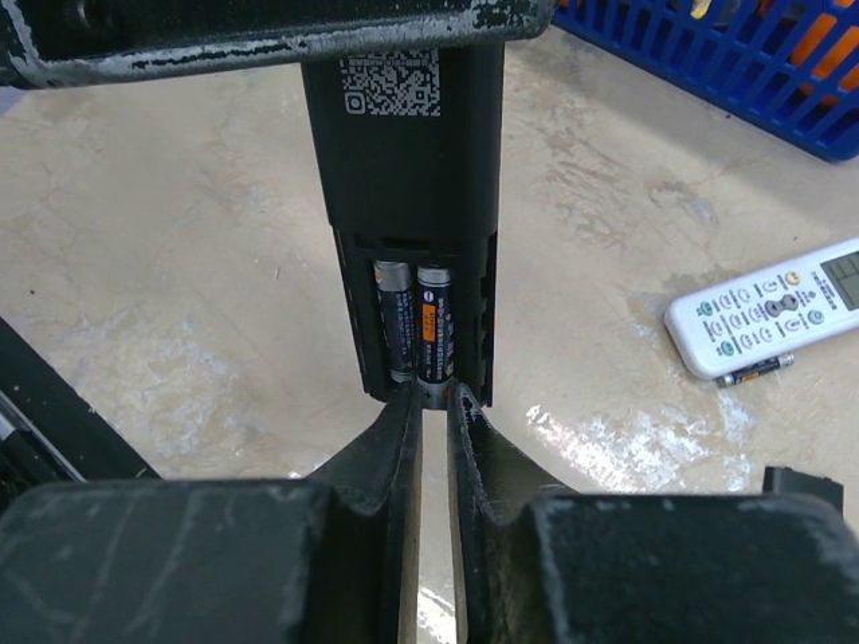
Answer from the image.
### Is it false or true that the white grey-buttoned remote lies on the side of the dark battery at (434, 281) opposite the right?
false

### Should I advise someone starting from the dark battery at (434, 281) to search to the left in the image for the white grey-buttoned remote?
no

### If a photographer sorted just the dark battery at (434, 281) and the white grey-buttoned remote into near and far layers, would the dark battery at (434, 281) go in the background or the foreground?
the foreground

